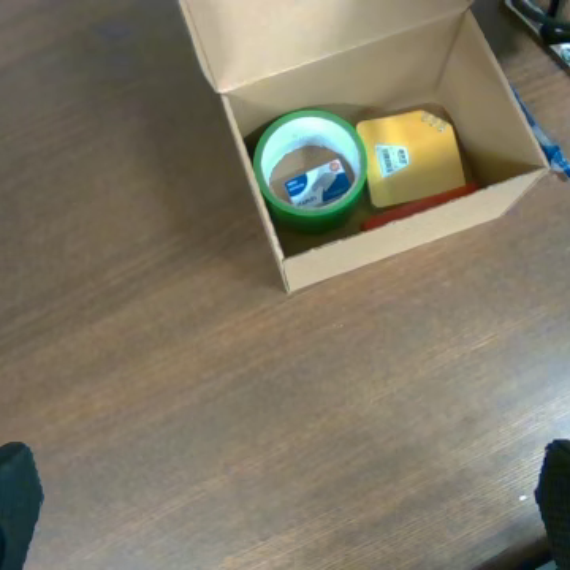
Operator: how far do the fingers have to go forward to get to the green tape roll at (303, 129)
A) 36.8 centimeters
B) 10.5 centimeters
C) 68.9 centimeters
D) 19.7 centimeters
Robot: A) 36.8 centimeters
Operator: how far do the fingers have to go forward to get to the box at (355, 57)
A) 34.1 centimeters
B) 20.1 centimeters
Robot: A) 34.1 centimeters
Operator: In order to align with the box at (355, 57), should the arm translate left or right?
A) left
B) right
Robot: B) right
